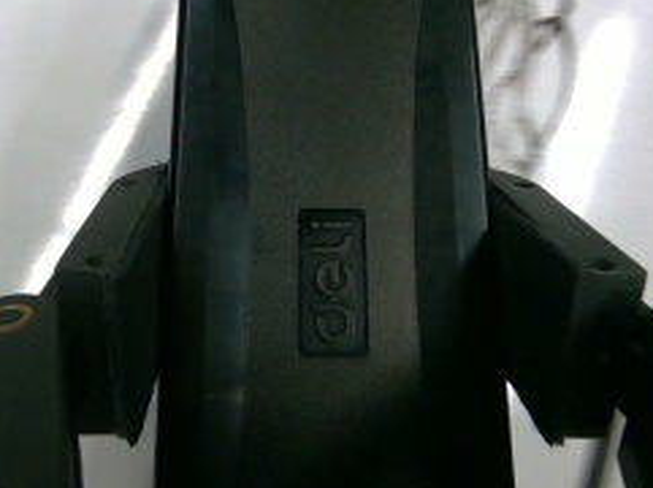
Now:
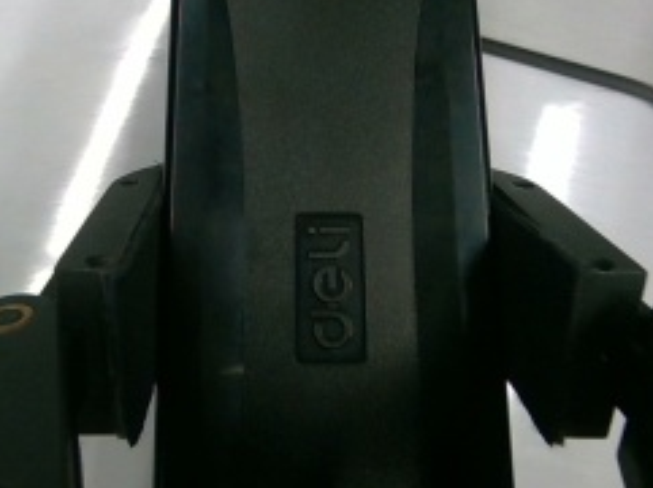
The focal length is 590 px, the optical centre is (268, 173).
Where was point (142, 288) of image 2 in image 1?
on the gripper
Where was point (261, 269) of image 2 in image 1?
moved
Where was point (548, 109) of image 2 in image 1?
out of view
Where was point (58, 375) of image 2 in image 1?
on the gripper
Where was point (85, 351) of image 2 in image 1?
on the gripper
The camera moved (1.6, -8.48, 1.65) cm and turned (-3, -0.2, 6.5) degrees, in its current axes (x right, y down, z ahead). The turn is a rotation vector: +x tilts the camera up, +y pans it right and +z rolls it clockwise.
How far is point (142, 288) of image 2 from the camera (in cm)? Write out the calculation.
Match in image 1: it moves with the camera, so can't triangulate
Depth by eye ≈ 7.2 cm
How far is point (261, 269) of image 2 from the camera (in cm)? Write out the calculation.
Match in image 1: it moved, so can't triangulate
Depth by eye ≈ 7.7 cm
